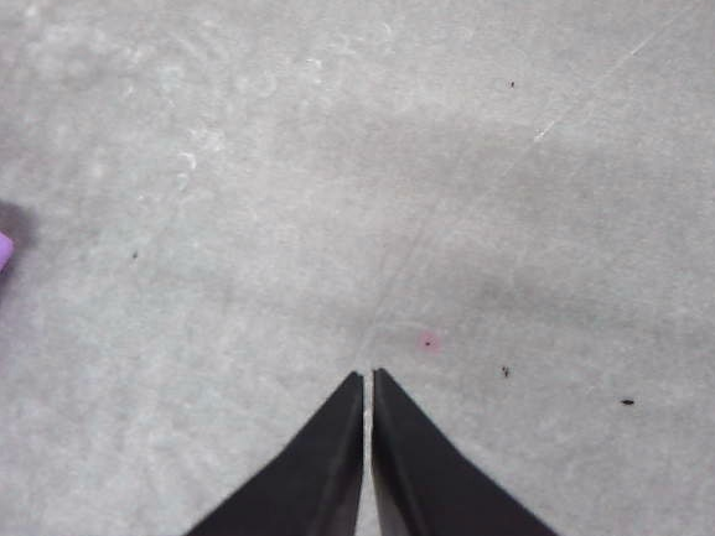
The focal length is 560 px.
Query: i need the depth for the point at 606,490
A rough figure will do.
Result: It's about 0.24 meters away.
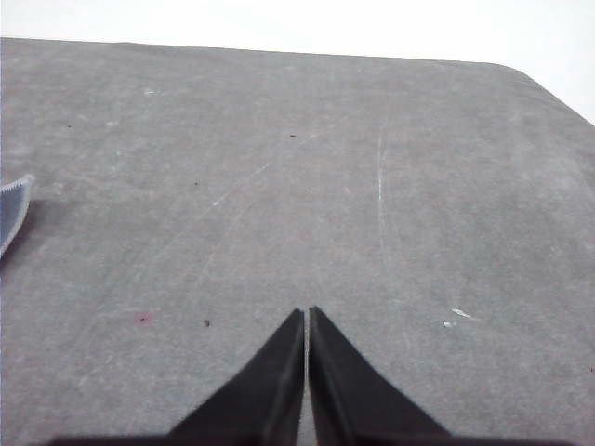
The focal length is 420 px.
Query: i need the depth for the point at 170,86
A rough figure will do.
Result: It's about 0.52 meters away.
